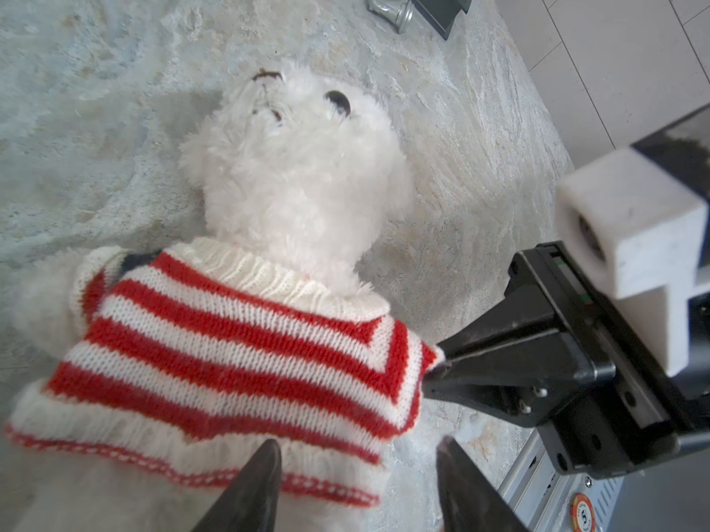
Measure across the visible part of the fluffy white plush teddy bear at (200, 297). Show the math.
Real size ≈ 16.3 cm
Endpoints: (17, 300), (379, 296)
Size in the image = √((379 - 17)² + (300 - 296)²) = 362 px
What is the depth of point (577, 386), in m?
0.124
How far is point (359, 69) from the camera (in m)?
0.313
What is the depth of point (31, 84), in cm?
17.1
